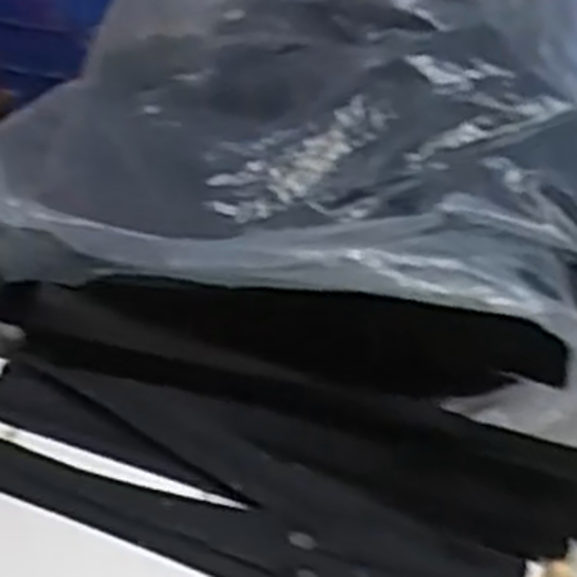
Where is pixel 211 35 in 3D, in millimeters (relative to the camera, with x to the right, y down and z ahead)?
(-68, -222, 940)

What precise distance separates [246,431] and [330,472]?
5.6 centimetres

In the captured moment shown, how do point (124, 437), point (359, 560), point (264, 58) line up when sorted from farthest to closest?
point (264, 58), point (124, 437), point (359, 560)

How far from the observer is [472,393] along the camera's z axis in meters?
0.69

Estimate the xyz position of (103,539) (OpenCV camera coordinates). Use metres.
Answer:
(-0.098, 0.133, 0.574)

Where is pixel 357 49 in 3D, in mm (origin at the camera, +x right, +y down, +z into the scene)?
(55, -188, 851)

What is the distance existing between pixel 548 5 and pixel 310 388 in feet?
1.29

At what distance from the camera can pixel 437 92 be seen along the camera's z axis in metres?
0.77

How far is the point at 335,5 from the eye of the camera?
2.897 feet

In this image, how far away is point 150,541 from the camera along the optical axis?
57.6 centimetres

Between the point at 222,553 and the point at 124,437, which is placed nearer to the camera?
the point at 222,553

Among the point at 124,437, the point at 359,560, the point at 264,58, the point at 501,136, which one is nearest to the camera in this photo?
the point at 359,560

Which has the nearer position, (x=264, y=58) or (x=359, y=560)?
(x=359, y=560)

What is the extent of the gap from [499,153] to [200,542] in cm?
32.1

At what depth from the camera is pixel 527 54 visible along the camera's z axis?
0.76m

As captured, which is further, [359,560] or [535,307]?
[535,307]

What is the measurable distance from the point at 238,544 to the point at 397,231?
0.21m

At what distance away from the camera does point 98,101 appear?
847mm

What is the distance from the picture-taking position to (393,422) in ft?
2.04

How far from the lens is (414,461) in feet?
1.99

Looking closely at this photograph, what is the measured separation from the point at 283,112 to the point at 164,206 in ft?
0.43

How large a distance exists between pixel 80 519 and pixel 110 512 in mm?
17

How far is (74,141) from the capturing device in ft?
2.62
